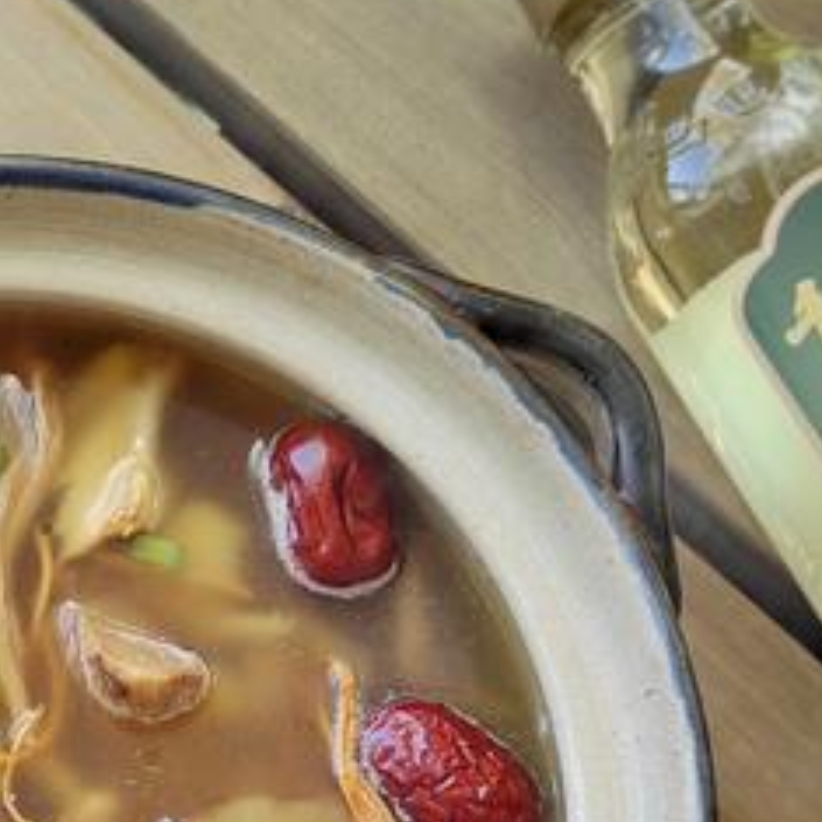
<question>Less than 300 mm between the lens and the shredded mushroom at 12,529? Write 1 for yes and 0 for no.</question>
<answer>0</answer>
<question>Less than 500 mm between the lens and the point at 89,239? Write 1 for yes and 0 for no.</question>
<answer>0</answer>
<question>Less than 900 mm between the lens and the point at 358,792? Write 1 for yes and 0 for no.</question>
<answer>1</answer>
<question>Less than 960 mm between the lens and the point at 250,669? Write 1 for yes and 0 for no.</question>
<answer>1</answer>
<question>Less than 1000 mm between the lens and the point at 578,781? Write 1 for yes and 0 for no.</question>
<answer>1</answer>
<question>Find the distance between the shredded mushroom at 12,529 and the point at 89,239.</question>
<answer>It comes to 53 mm.</answer>
